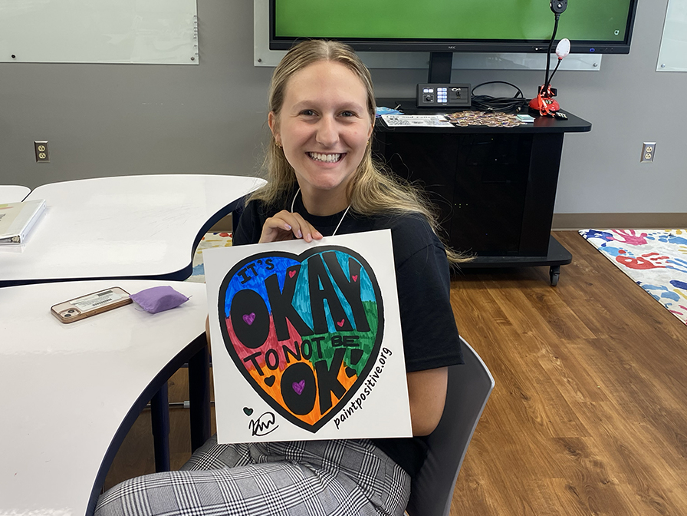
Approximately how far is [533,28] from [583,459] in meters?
2.02

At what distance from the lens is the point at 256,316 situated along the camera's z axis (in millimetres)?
997

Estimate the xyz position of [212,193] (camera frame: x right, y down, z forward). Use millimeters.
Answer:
(-377, -185, 1854)

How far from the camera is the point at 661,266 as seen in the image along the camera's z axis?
324 centimetres

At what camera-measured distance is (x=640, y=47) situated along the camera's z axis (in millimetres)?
3408

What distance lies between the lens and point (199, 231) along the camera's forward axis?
5.08 feet

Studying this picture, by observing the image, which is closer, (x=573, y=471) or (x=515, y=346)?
(x=573, y=471)

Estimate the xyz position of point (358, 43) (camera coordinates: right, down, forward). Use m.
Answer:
(0.07, -0.98, 3.01)

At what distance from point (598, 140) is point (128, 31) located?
2.47 meters

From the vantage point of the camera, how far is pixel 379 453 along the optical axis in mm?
1020

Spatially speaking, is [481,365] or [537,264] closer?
[481,365]

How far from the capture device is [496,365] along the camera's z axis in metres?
2.34

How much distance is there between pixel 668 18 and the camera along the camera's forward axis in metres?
3.38

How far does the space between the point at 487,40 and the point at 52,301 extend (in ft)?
8.18

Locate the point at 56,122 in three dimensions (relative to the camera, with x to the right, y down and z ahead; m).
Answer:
(-1.44, -0.68, 3.20)

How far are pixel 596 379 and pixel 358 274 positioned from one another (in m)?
1.57

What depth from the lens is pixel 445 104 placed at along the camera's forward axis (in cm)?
307

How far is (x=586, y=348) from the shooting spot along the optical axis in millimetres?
2490

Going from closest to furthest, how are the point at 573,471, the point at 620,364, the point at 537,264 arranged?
the point at 573,471 → the point at 620,364 → the point at 537,264

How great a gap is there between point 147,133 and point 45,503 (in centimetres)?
279

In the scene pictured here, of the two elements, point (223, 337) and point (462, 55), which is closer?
point (223, 337)

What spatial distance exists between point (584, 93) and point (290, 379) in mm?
2975

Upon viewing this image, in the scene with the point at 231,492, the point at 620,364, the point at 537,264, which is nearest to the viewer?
the point at 231,492
